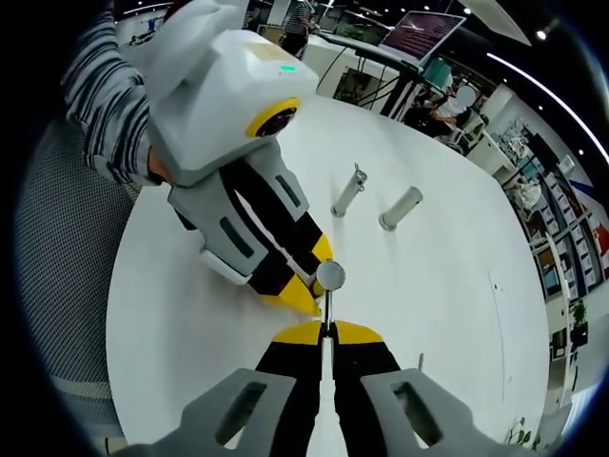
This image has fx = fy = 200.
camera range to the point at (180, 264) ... 15.4 cm
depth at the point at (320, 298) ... 14.4 cm
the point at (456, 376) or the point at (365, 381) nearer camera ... the point at (365, 381)
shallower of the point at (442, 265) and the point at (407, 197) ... the point at (407, 197)
